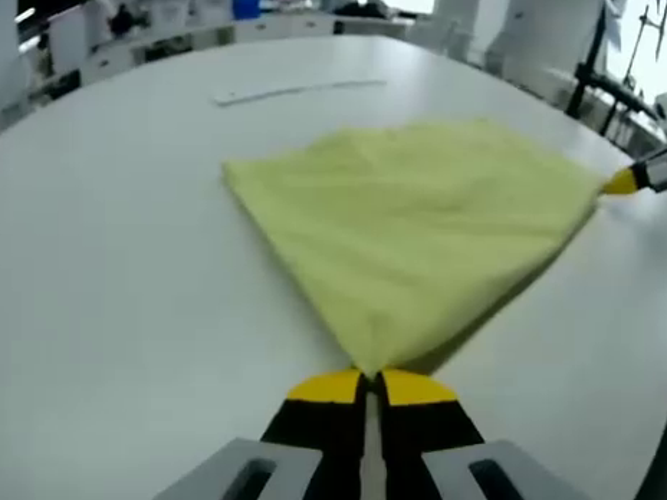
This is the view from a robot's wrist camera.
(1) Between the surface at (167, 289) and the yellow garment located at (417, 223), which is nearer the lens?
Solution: the surface at (167, 289)
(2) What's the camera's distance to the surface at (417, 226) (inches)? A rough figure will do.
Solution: 8 inches
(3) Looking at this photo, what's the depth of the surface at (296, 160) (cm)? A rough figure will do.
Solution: 24 centimetres
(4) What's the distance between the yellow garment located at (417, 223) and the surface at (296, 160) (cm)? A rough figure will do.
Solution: 11 centimetres
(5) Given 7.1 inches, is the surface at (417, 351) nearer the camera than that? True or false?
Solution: true
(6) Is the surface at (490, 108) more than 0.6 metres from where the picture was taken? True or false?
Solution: false
